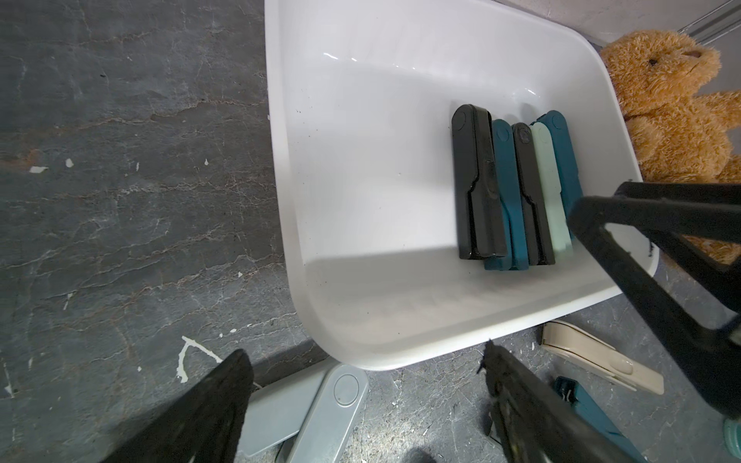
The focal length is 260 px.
real length of the black stapler near column 482, row 240?
Options: 2.2 cm | 7.5 cm | 13.7 cm | 4.1 cm
13.7 cm
What's the z-distance of the black stapler near column 482, row 240 from the camera?
Options: 11.0 cm | 22.4 cm
22.4 cm
Give me the range from the camera to the white storage box.
Options: 52.5 cm | 24.5 cm
24.5 cm
